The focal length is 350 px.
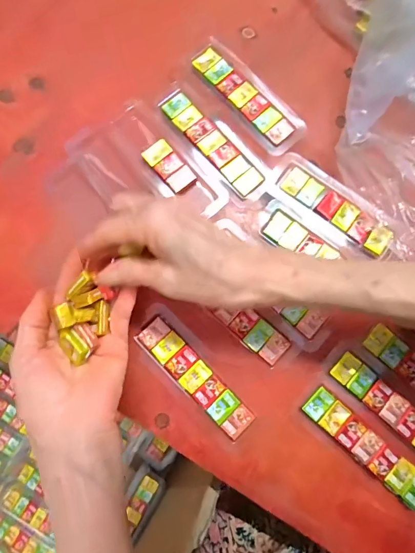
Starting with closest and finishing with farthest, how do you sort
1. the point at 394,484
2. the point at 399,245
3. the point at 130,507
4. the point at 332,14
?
the point at 394,484, the point at 399,245, the point at 332,14, the point at 130,507

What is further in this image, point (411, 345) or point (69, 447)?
point (411, 345)

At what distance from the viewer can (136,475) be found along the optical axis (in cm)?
58.8

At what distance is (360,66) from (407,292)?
0.223 metres

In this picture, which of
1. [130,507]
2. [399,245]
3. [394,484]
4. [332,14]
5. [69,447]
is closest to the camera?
[69,447]

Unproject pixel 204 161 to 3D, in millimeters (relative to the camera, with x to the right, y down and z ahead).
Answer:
(-3, -108, 322)

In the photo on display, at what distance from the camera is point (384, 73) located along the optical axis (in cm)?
29.5

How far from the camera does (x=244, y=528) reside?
1.291 ft

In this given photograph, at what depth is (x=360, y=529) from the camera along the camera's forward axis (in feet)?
0.937

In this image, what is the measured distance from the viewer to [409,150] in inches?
12.78

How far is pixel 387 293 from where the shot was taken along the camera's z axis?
205mm

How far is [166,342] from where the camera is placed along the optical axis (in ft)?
0.970

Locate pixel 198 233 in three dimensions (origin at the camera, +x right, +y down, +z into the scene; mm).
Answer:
(-6, -27, 216)

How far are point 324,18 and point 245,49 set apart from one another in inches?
3.38

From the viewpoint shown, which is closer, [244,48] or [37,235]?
[37,235]

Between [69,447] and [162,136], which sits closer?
[69,447]

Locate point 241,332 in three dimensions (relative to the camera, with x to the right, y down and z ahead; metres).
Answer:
(0.029, 0.048, 0.298)

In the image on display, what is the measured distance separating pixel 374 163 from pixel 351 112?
5.0cm

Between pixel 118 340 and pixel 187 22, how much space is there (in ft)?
1.082

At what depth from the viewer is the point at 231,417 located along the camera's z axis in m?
0.285

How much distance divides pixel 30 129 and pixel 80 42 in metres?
0.106

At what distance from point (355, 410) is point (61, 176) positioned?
335 mm

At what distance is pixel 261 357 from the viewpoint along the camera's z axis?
0.294 m
